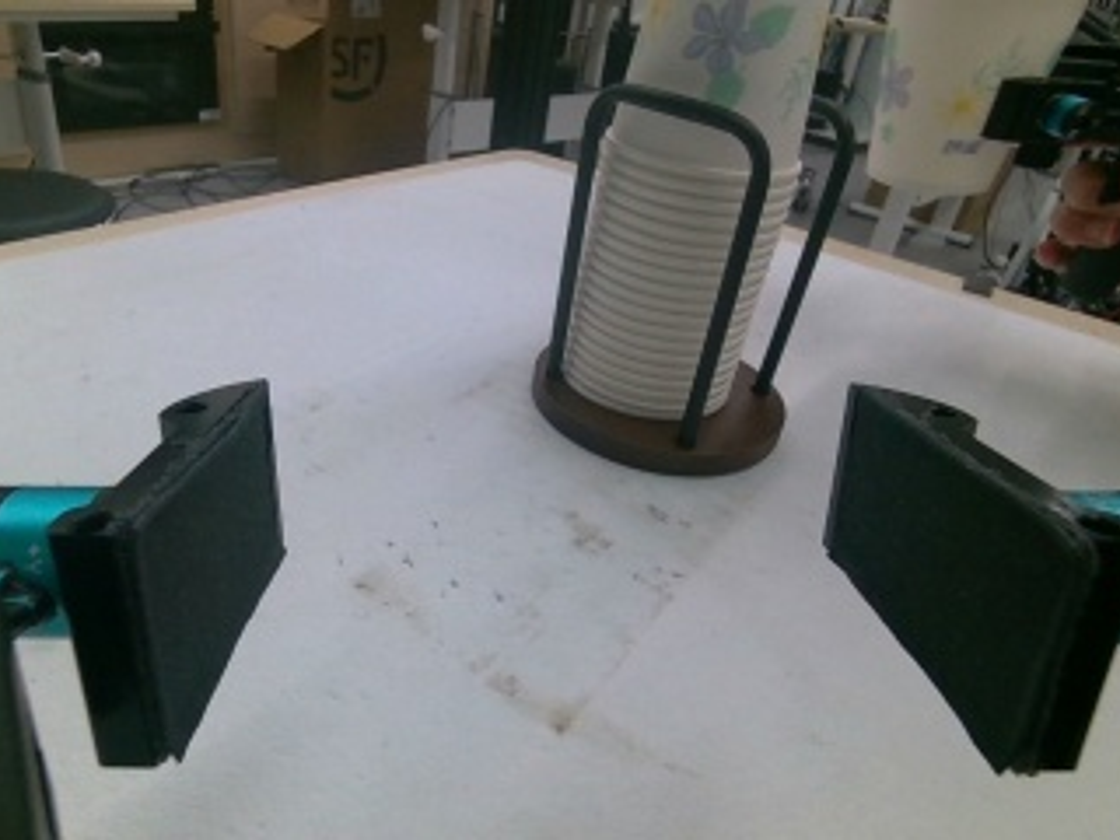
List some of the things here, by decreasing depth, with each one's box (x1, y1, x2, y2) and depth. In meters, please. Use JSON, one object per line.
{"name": "brown cardboard box", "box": [248, 0, 434, 182], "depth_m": 2.537}
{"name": "black wire cup holder", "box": [532, 84, 854, 476], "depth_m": 0.306}

